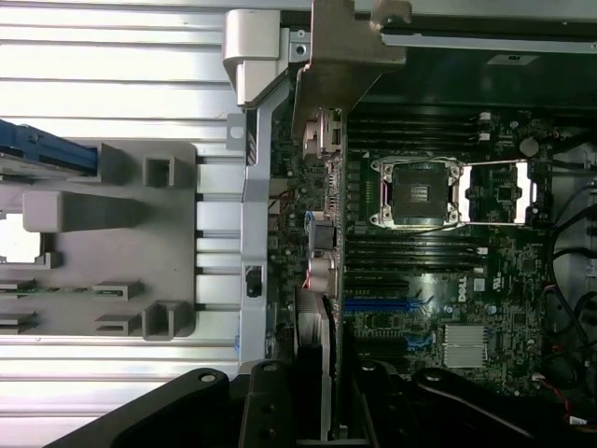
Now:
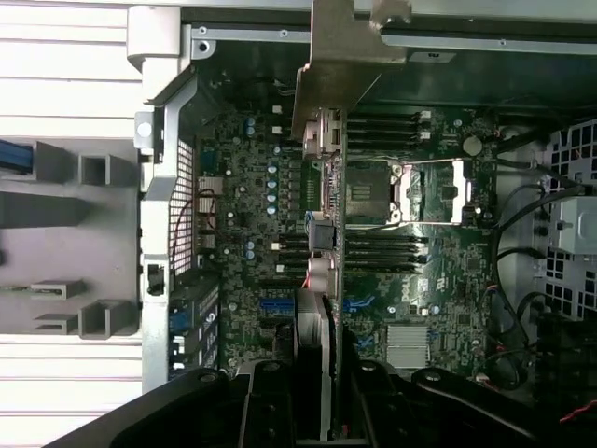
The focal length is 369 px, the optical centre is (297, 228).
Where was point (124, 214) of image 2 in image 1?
[181, 215]
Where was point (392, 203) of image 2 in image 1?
[450, 204]
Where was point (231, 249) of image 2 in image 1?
[292, 250]
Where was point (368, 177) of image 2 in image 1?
[426, 178]
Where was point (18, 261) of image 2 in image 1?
[76, 263]
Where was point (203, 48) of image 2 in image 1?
[300, 51]
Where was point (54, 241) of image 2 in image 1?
[112, 242]
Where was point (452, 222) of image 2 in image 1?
[515, 223]
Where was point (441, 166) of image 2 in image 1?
[498, 167]
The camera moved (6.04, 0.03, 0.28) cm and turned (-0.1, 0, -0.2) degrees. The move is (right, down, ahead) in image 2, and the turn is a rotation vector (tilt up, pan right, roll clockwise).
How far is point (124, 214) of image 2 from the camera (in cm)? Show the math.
Match in image 1: (181, 215)
Lens distortion: small
Corrected for the turn = (181, 215) rotated by (0.1, 0, 0.2) degrees = (181, 214)
Parallax in x = 181 - 124 = 57 px
Pixels from centre = 181 - 297 = -116 px
Depth = (focal length · move right - pixels from centre · move ahead) / parallax = (369 · 6.04 - (-116) · 0.28) / 57 = (2228.76 - (-32.48)) / 57 = 2261.24 / 57 = 39.7 cm
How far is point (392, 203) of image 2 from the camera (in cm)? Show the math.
Match in image 1: (450, 204)
Lens distortion: small
Corrected for the turn = (450, 204) rotated by (0.1, 0, 0.2) degrees = (450, 204)
Parallax in x = 450 - 392 = 58 px
Pixels from centre = 450 - 297 = 153 px
Depth = (focal length · move right - pixels from centre · move ahead) / parallax = (369 · 6.04 - 153 · 0.28) / 58 = (2228.76 - 42.84) / 58 = 2185.92 / 58 = 37.7 cm
